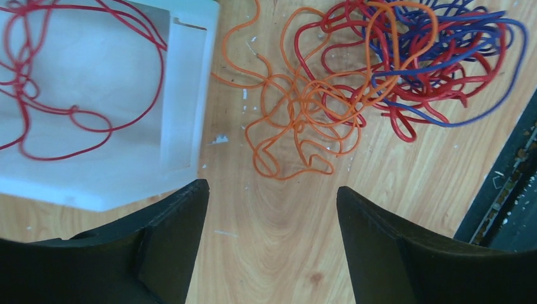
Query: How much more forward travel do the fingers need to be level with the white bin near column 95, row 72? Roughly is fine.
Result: 87 millimeters
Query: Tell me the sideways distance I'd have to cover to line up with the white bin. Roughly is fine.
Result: 129 millimeters to the left
